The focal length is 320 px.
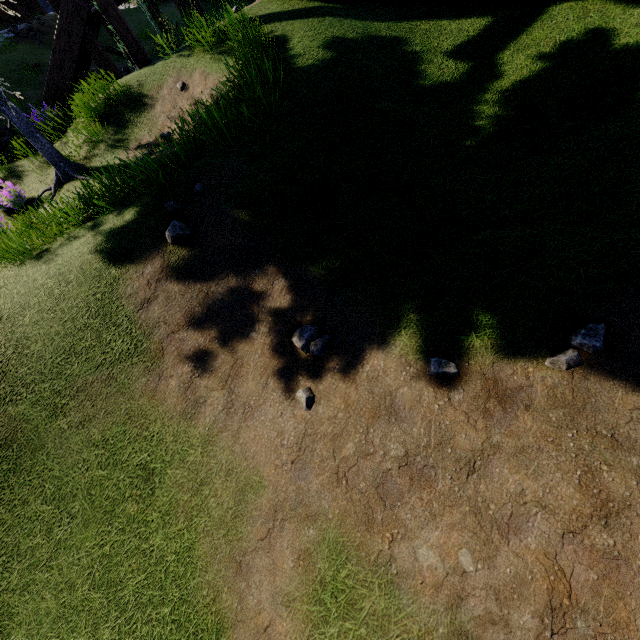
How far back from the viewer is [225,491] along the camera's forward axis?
9.46ft

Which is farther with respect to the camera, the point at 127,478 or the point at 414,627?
the point at 127,478

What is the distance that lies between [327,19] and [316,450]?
7.12m

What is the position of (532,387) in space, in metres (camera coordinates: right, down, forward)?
(1.52, 0.48, 2.28)

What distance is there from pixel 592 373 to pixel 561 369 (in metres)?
0.17

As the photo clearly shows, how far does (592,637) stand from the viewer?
1.62 metres

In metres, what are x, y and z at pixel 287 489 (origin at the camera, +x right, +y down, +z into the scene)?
(-0.27, 1.40, 2.65)

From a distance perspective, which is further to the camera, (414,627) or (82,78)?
(82,78)

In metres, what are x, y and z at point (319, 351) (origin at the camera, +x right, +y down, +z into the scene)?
(0.00, 0.31, 3.14)

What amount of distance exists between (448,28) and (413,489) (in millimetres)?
6656

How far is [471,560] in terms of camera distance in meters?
1.94

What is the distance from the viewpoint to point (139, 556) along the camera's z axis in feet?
9.40

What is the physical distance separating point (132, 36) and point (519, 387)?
10.8 meters

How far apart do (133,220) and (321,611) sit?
4.93 m

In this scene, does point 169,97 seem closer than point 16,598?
No

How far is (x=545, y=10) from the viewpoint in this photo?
4465 millimetres

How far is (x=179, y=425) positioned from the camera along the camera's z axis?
3.36 m

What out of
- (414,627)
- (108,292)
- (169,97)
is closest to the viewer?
(414,627)

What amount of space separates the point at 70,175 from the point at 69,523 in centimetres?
726

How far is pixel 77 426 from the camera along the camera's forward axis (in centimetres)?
359

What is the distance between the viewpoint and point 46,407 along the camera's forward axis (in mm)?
3715

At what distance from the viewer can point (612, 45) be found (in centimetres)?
389

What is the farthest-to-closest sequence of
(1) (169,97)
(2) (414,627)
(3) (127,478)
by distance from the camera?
(1) (169,97)
(3) (127,478)
(2) (414,627)
